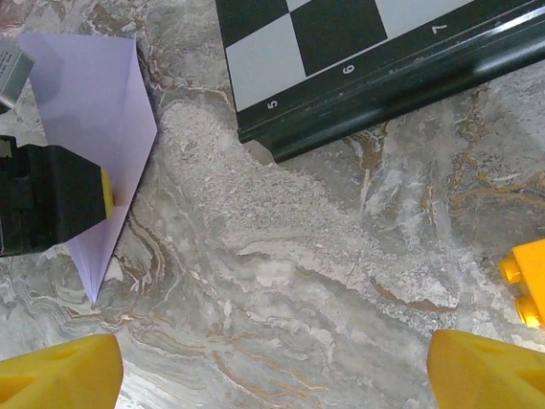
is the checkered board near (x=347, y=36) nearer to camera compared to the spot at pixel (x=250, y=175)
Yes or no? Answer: yes
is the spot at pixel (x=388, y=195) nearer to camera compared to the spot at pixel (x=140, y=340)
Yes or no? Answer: yes
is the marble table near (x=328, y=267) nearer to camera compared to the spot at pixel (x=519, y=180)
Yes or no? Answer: no
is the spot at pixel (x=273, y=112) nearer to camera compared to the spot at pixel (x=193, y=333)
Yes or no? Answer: yes
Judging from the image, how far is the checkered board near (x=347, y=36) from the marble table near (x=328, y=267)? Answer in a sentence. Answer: That's roughly 0.114 m.
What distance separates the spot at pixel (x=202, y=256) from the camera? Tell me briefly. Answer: Close to 0.238 m.
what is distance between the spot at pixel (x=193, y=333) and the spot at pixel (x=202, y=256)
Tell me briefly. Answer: roughly 0.048 m
